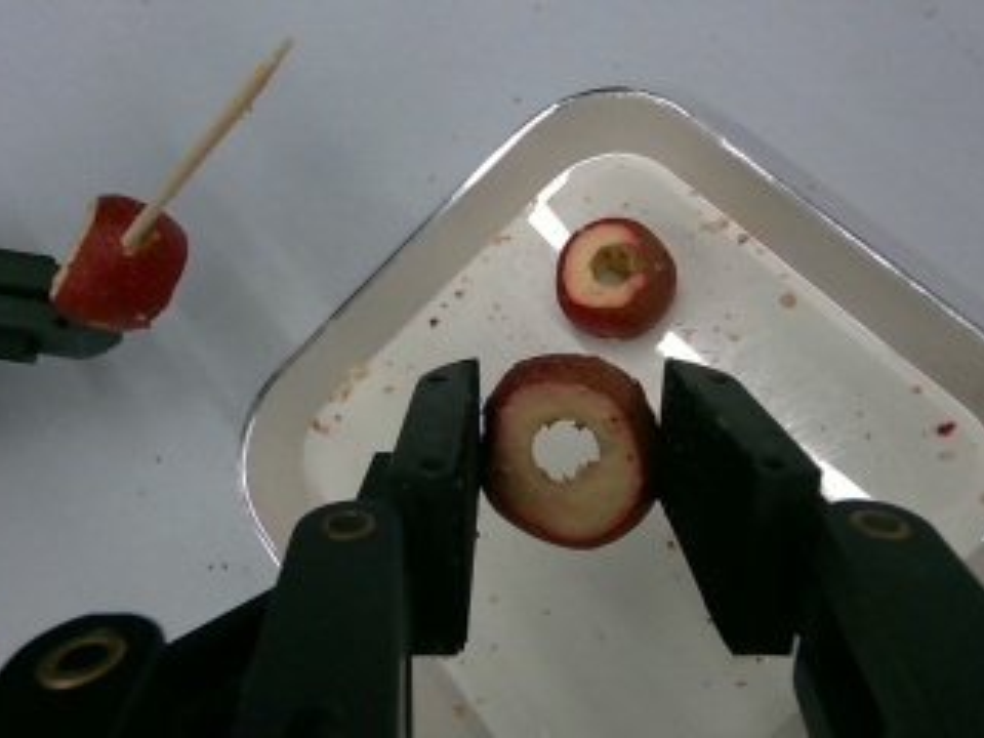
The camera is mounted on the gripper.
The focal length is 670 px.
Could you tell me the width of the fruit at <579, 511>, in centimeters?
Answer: ~2.2 centimeters
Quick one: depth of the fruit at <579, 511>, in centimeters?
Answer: ~8.4 centimeters
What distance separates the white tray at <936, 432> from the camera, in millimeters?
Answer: ~145 millimeters
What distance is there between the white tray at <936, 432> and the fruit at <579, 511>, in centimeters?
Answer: ~10.5 centimeters
